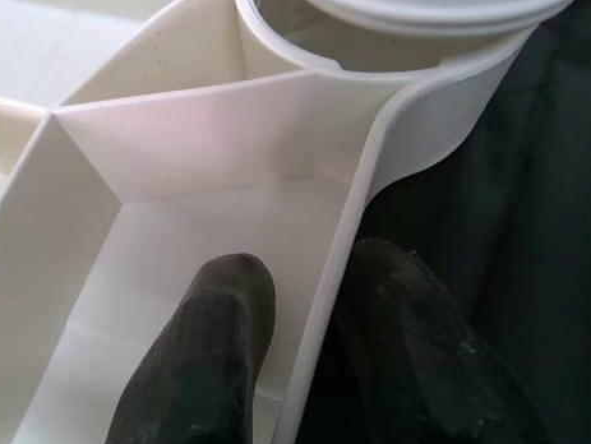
Find which of point (442, 412) and point (492, 7) lies farther from the camera. Use a full sentence.
Answer:
As for point (442, 412) and point (492, 7), the farther away is point (492, 7).
i need the depth for point (14, 216)
Use centimeters. Use a full sentence.
Answer:
From the lens, point (14, 216) is about 10.6 centimetres away.
Need depth of point (164, 225) from the camera. Use centimeters. Use a full sentence.
Answer:
From the viewpoint of this photo, point (164, 225) is 13.0 centimetres away.
Looking at this photo, what's the depth of point (559, 406), in centimeters? Use a full sentence.
Answer:
From the viewpoint of this photo, point (559, 406) is 10.0 centimetres away.
Between point (442, 412) and point (164, 225), how far is it, in centimeters? Use a full sentence.
Answer:
distance from point (164, 225) to point (442, 412) is roughly 9.0 centimetres
Could you tell me how far apart point (42, 357) and point (492, 7) really are, in centimeters? Use a full sentence.
Answer:
The distance from point (42, 357) to point (492, 7) is 11.4 centimetres.
At what distance from the camera does point (4, 15) appear, in centimeters? Use a full sentence.
Answer:
Point (4, 15) sits 16.9 centimetres from the camera.
Point (42, 357) — depth, in centimeters? Use a full sentence.
Answer:
In camera coordinates, point (42, 357) has a depth of 11.7 centimetres.
